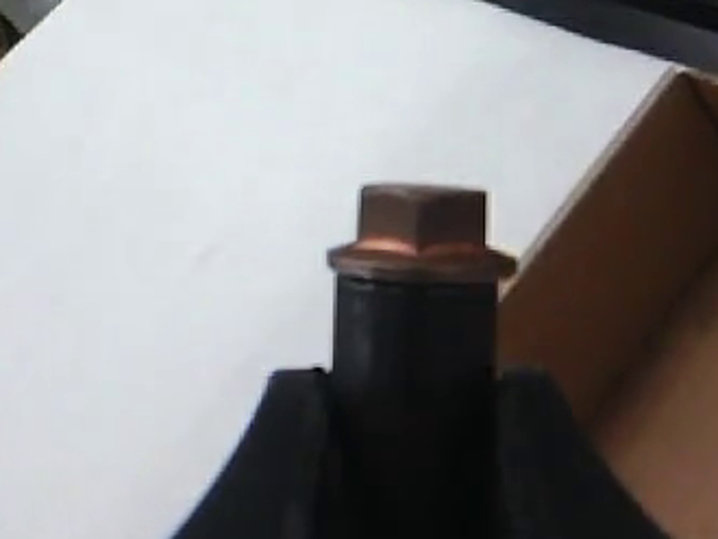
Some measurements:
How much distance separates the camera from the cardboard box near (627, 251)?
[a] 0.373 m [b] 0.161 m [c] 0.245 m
[c]
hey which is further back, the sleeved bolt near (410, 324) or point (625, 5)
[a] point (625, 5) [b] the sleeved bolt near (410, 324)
[a]
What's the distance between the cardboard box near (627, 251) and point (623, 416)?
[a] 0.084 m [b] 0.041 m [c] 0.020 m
[b]
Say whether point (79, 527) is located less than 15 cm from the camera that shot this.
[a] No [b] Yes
[a]
